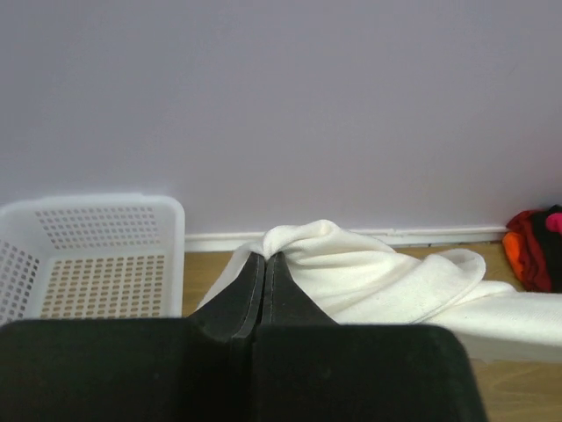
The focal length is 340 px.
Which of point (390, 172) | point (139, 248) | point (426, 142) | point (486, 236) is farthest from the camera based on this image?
point (486, 236)

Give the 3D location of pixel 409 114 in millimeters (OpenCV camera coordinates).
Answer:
(153, -121, 413)

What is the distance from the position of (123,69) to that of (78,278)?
0.352 meters

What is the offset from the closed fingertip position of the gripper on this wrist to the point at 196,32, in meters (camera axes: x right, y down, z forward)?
(-0.072, -0.183, 0.159)

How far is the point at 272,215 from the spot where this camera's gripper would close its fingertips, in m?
0.425

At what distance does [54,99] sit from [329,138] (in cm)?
30.8

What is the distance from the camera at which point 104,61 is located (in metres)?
0.323

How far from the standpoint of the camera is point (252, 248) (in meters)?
0.141

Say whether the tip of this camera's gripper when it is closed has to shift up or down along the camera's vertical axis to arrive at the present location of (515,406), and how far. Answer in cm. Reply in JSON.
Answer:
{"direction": "down", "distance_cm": 25.5}

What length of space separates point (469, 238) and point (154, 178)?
1.858 ft

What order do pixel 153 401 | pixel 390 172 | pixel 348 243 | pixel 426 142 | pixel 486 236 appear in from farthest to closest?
1. pixel 486 236
2. pixel 390 172
3. pixel 426 142
4. pixel 348 243
5. pixel 153 401

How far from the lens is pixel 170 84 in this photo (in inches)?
13.81

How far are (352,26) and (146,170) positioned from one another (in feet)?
1.005

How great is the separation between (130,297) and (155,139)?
255 millimetres

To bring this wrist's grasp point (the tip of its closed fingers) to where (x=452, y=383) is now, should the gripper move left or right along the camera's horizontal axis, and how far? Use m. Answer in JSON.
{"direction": "right", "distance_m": 0.021}

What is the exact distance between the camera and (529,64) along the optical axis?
0.368 metres

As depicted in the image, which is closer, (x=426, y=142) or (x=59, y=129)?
(x=59, y=129)

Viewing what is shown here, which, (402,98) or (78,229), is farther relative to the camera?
(78,229)

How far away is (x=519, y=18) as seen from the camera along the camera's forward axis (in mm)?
323

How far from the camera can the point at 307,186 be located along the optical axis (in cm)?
51.7

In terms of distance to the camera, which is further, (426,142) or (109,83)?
(426,142)

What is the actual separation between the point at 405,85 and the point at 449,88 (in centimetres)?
5.3

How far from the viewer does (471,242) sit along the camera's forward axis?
2.108 ft

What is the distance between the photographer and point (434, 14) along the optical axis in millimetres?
313

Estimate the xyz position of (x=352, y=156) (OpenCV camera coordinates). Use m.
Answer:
(0.094, -0.080, 0.467)

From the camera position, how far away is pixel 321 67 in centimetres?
34.9

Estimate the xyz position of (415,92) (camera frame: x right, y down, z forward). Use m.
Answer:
(0.150, -0.138, 0.386)
